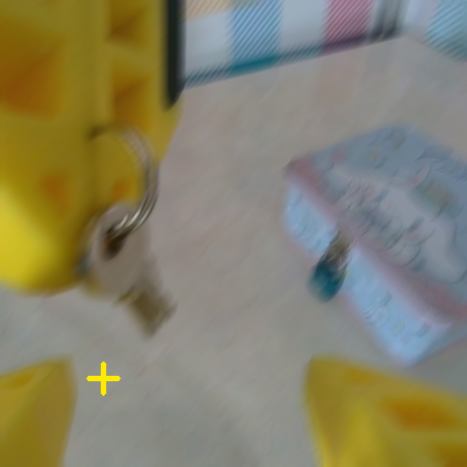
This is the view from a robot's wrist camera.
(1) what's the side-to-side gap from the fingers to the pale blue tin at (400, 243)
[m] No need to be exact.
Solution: right 0.15
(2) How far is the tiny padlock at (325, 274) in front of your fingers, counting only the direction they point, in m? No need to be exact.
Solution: 0.20
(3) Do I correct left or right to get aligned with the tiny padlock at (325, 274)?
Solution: right
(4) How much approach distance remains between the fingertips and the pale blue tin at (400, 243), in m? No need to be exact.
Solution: 0.17
